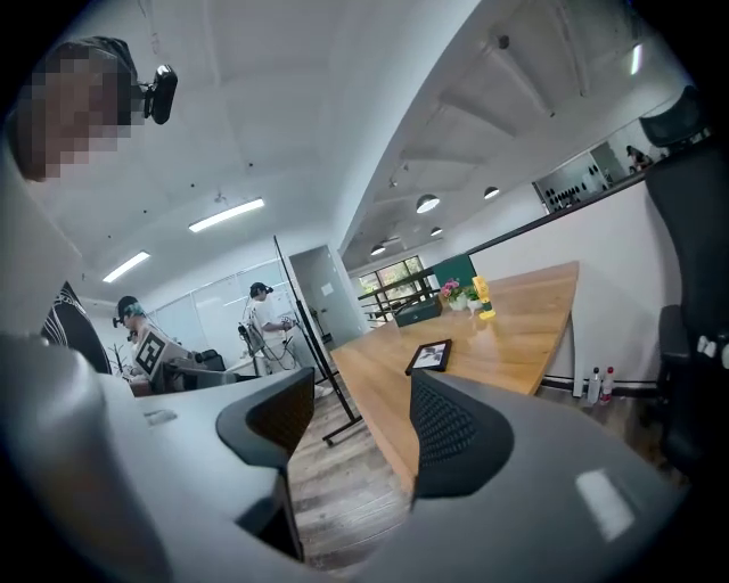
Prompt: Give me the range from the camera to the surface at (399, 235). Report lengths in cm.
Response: Maybe 645.6 cm.

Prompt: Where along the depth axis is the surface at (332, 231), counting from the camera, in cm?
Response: Depth: 385.9 cm.

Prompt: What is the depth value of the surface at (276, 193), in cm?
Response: 300.4 cm, roughly.

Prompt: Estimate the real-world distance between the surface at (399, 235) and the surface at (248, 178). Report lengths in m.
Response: About 5.316 m apart.

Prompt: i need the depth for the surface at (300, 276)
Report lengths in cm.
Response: It's 411.4 cm away.

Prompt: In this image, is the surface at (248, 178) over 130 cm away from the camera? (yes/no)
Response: Yes

